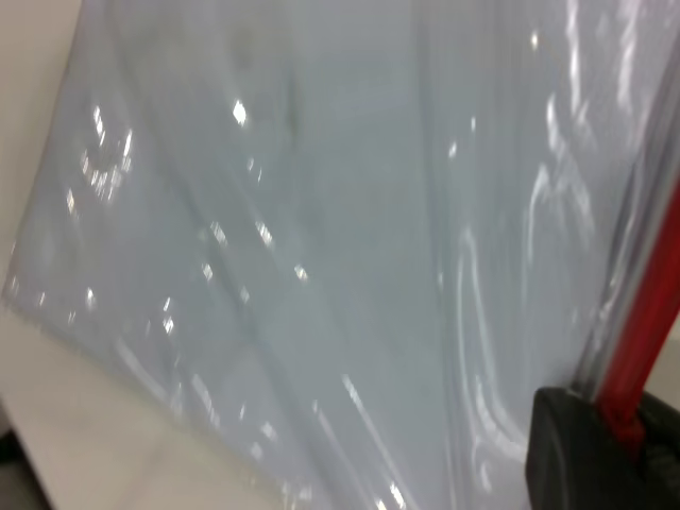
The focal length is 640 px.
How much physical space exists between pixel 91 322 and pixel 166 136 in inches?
3.19

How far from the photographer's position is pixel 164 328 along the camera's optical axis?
245 millimetres

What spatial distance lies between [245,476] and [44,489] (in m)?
0.099

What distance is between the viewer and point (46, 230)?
0.267 metres

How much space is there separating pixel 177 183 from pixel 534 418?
0.525 ft

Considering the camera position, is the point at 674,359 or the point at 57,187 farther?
the point at 57,187

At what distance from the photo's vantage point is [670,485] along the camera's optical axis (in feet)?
0.332

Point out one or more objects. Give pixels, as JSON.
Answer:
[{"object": "red zipper", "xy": [649, 320]}]

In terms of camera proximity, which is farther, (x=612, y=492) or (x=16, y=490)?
(x=16, y=490)

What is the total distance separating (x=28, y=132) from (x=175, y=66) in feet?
0.246

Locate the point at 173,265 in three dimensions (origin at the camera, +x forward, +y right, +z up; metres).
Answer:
(0.242, -0.060, -0.002)

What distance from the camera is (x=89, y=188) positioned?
25.7cm

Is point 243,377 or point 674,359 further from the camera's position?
point 243,377

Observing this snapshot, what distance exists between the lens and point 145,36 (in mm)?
242

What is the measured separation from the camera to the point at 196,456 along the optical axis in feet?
0.787

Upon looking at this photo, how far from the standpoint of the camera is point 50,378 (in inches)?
10.52

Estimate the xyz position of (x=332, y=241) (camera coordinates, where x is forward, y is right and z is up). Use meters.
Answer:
(0.214, -0.001, 0.006)

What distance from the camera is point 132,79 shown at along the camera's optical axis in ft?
0.807
